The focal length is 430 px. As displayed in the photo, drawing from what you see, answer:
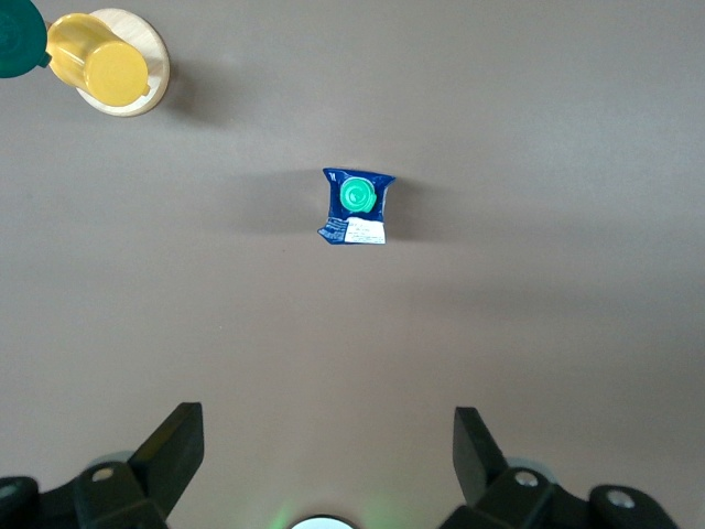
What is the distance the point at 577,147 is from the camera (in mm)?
579

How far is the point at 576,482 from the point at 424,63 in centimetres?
69.3

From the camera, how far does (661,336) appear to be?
63.8 cm

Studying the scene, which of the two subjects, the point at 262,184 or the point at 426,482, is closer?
the point at 262,184

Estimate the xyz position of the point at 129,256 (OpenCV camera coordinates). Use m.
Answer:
(-0.334, -0.019, 0.626)

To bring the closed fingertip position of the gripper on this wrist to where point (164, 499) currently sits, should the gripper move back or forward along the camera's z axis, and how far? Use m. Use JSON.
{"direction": "back", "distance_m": 0.037}

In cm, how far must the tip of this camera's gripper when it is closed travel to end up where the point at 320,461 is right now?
59.2

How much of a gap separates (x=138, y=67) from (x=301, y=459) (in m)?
0.596

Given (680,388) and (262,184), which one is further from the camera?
(680,388)

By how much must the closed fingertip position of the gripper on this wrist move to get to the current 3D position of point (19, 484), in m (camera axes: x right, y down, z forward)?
(-0.068, -0.012, -0.066)

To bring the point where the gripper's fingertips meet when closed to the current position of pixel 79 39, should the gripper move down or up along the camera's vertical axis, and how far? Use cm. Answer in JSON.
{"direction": "up", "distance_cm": 29.1}

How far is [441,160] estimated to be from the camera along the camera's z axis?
58.7 cm

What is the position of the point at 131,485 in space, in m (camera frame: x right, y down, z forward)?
(-0.053, 0.051, 0.100)

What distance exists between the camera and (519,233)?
1.992 feet

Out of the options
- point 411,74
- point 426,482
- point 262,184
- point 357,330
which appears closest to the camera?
point 411,74

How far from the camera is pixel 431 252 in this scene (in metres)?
0.616

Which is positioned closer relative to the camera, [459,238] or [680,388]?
[459,238]

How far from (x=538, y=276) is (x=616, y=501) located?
56.7cm

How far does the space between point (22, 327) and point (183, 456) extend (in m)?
0.696

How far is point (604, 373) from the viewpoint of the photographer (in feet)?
2.142

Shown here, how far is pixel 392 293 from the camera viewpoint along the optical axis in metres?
0.632

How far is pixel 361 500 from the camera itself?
71.3cm

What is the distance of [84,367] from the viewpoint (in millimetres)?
668

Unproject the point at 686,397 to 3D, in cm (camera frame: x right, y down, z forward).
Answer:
(51.5, 19.9, 65.9)

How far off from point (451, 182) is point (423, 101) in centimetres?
11.4

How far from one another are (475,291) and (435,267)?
7.0 centimetres

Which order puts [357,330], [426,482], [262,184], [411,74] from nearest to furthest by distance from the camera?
1. [411,74]
2. [262,184]
3. [357,330]
4. [426,482]
